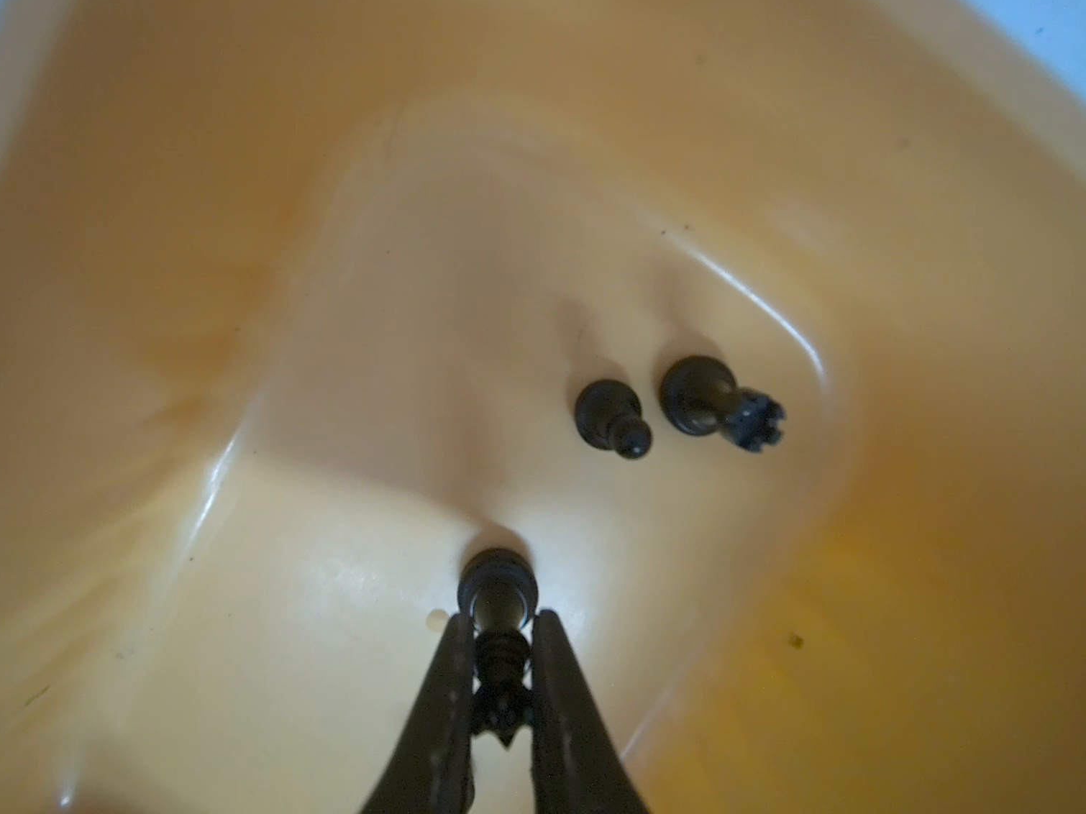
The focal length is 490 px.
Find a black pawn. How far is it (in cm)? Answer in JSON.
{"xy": [611, 423], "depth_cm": 10.1}
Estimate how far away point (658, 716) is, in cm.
13.1
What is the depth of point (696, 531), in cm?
12.2
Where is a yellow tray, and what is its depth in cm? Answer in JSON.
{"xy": [56, 340], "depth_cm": 6.5}
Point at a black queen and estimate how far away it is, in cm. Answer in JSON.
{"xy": [500, 607], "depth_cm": 11.0}
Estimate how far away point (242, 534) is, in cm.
11.9
